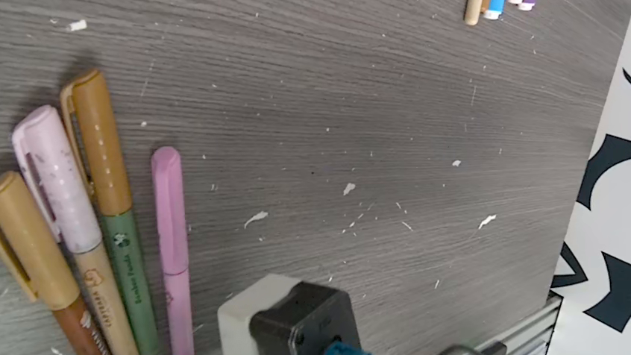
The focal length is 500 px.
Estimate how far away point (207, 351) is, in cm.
28.4
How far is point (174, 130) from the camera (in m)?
0.23
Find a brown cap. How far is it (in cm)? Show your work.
Location: (14, 224)
Edges: (1, 258), (50, 232)
Apparent span = √((50 − 1)² + (258 − 232)²) = 55 px
True span ≈ 2.1 cm
Depth = focal length × true span / apparent span = 500 × 2.1 / 55 = 19.1 cm
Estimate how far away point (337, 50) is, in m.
0.30
